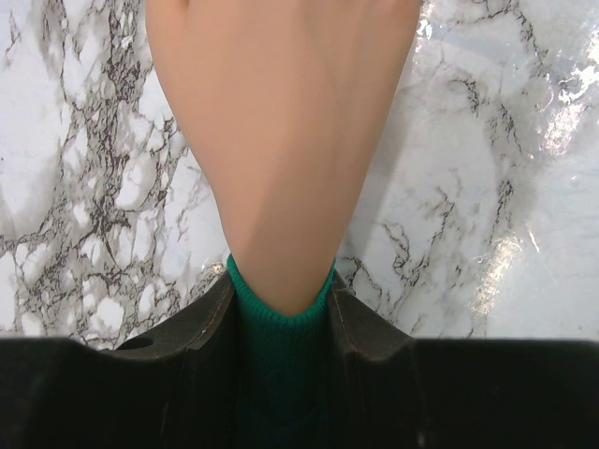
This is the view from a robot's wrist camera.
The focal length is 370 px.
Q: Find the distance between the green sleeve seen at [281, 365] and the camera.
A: 11.1 cm.
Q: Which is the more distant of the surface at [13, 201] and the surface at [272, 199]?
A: The surface at [13, 201].
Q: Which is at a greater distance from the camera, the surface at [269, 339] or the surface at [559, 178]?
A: The surface at [559, 178].
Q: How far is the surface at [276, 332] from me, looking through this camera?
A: 10.9 cm.
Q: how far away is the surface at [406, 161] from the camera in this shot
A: 18.4 cm.
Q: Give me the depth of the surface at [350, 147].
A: 11.2 cm.
